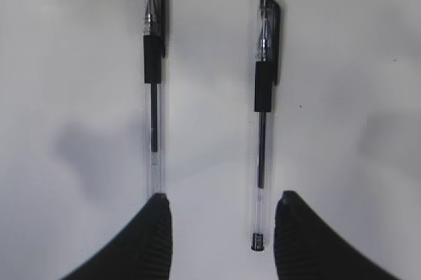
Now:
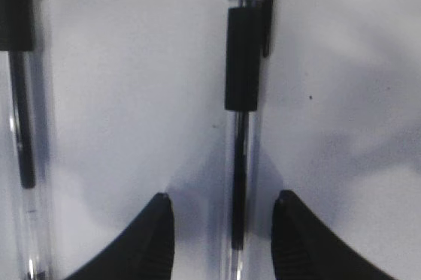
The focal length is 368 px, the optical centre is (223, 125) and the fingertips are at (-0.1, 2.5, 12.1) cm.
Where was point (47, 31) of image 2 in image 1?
[168, 74]
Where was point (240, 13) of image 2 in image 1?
[262, 64]
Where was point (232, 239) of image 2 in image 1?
[258, 181]
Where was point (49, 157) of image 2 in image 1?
[165, 137]
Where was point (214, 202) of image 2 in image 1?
[248, 162]
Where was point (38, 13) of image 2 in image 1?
[164, 65]
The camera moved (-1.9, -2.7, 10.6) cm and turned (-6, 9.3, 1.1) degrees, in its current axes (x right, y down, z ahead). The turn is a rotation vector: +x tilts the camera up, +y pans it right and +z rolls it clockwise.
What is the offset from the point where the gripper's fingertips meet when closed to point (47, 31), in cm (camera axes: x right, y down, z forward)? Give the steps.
In image 1: (168, 74)
Lens distortion: too large to triangulate
Estimated depth ~ 11.7 cm
Right of the camera = (x - centre x) * depth / focal length = (47 - 223) * 11.7 / 368 = -5.6 cm
Down from the camera = (y - centre y) * depth / focal length = (31 - 125) * 11.7 / 368 = -3.0 cm
Offset = (right, down, depth) - fingertips = (-5.6, -3.0, 11.7) - (-0.1, 2.5, 12.1) = (-5.5, -5.5, -0.4) cm
If I closed now, would that point be between the fingertips? no
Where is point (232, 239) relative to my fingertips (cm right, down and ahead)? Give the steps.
In image 1: (258, 181)
Lens distortion: small
With the camera's turn undone = (258, 181) rotated by (6, -9.3, -1.1) degrees = (199, 142)
Disparity in y = 142 - 239 = -97 px
Pixels from centre = 142 - 125 = 17 px
Depth = (focal length * move down - pixels from centre * move ahead) / disparity = (368 * (-2.7) - 17 * 10.6) / (-97) = (-993.6 - 180.2) / (-97) = -1173.8 / (-97) = 12.1 cm
Right of the camera = (x - centre x) * depth / focal length = (232 - 223) * 12.1 / 368 = 0.3 cm
Down from the camera = (y - centre y) * depth / focal length = (239 - 125) * 12.1 / 368 = 3.7 cm
Offset = (right, down, depth) - fingertips = (0.3, 3.7, 12.1) - (-0.1, 2.5, 12.1) = (0.4, 1.2, 0.0) cm
If I closed now, would that point be between the fingertips? maybe
